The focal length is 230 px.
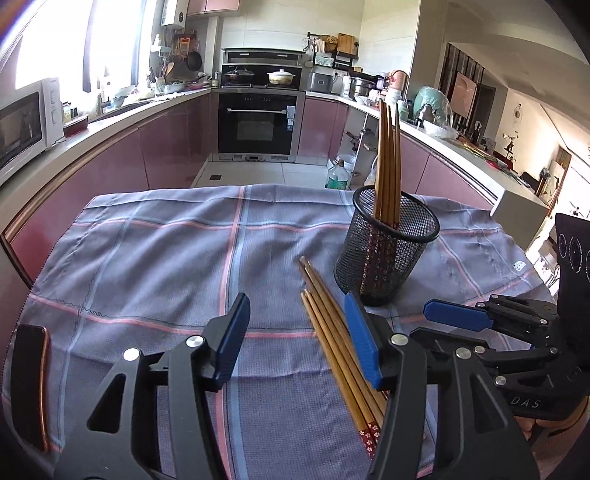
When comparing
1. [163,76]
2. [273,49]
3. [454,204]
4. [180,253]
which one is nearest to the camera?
[180,253]

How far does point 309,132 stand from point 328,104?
356 millimetres

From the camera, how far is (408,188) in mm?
1021

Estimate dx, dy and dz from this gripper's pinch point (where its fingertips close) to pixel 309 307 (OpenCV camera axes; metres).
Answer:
(0.012, 0.031, 0.081)

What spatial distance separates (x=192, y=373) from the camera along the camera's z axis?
0.193 feet

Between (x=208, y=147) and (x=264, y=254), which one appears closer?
(x=264, y=254)

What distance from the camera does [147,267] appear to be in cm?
21.3

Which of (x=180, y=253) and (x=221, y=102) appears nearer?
(x=180, y=253)

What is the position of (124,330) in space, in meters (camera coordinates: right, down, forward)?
(-0.159, 0.084, 0.151)

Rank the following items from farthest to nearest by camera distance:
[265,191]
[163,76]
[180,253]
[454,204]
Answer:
[163,76], [454,204], [265,191], [180,253]

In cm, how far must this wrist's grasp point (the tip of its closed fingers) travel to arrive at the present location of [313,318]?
8.3

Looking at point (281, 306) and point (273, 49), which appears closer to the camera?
point (281, 306)

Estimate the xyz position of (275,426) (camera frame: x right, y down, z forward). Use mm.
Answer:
(-16, 138, 124)

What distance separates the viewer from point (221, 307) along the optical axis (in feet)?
0.65

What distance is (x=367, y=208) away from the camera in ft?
0.74

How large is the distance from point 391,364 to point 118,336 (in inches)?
8.52

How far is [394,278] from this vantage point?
0.660 feet

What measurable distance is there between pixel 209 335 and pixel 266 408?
0.341 feet

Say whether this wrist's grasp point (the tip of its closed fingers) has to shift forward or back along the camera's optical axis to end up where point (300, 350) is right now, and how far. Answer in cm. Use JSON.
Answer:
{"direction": "forward", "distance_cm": 4.8}

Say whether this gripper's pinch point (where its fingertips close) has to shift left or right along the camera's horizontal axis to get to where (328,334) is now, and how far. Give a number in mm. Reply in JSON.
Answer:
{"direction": "right", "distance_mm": 28}

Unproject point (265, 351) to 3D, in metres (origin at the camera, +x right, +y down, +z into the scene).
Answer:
(-0.026, 0.094, 0.173)

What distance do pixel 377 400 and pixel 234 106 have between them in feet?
7.52

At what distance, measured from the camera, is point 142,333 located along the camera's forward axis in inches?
6.15

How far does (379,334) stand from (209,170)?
2228 mm

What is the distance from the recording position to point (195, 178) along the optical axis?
1748 millimetres

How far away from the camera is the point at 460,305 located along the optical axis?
134 mm

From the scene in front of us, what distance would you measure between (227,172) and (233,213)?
1.88 metres
